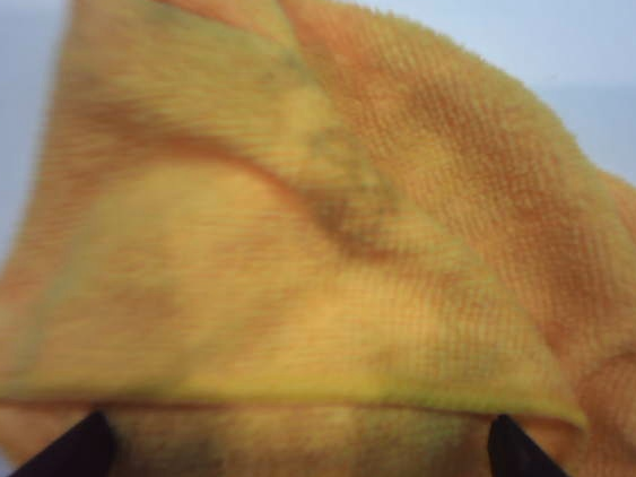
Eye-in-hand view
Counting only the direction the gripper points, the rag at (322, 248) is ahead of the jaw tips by 3 cm.
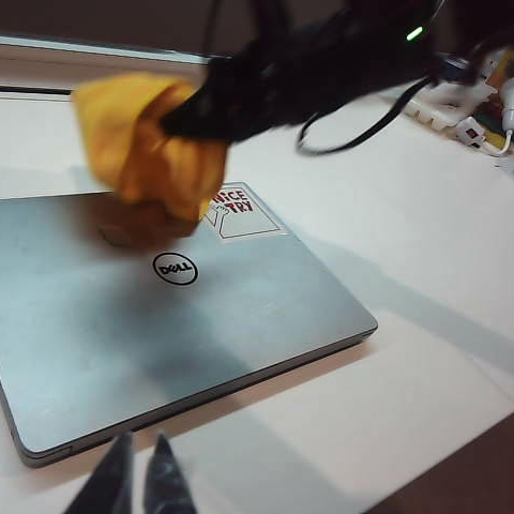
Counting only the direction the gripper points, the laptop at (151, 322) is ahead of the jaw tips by 23 cm.
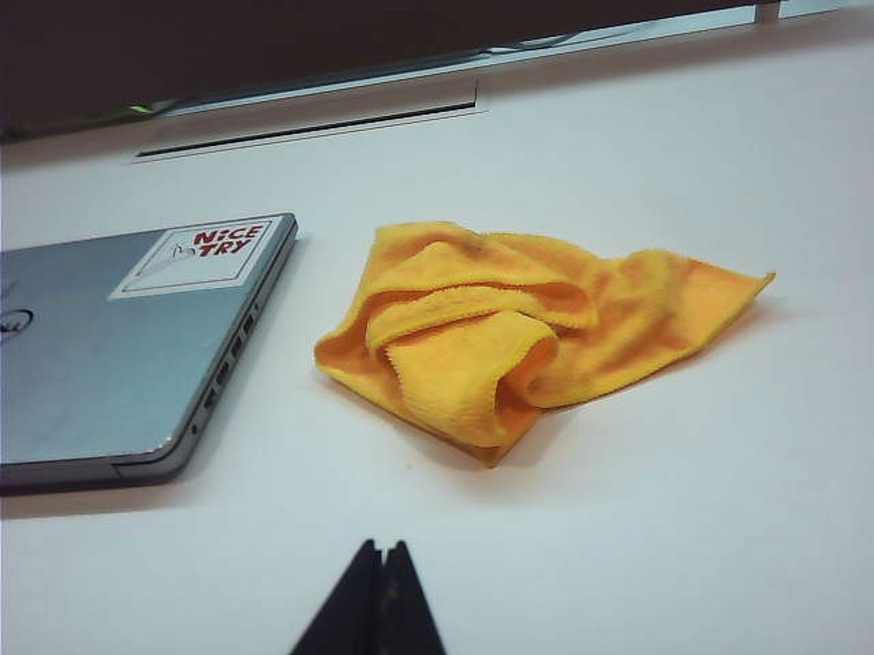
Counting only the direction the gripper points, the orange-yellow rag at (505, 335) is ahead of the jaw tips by 17 cm.
